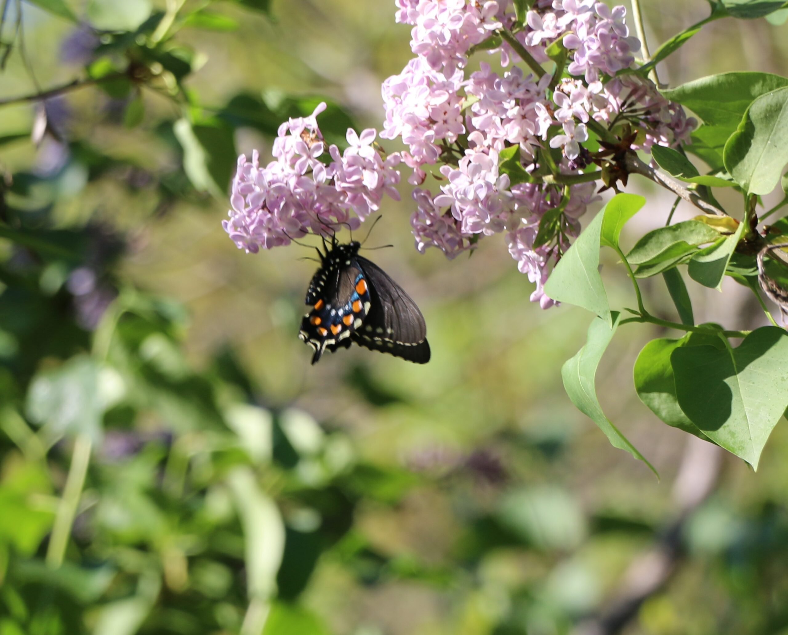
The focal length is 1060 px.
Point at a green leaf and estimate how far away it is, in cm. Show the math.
Pixel: (586, 381)
Edge pixels: (591, 322), (657, 475)
Span in the image = √((657 − 591)² + (475 − 322)²) = 167 px
Physical span ≈ 5.5 cm
Distance from the camera = focal length × physical span ÷ span in the image = 1060 × 5.5 ÷ 167 = 34.9 cm
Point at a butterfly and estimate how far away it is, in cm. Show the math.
Pixel: (360, 309)
Edge pixels: (313, 277), (428, 352)
Span in the image = √((428 − 313)² + (352 − 277)²) = 137 px
Physical span ≈ 6.2 cm
Distance from the camera = focal length × physical span ÷ span in the image = 1060 × 6.2 ÷ 137 = 48.0 cm
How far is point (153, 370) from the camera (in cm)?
60.1
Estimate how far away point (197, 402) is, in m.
0.60
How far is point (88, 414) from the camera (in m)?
0.57
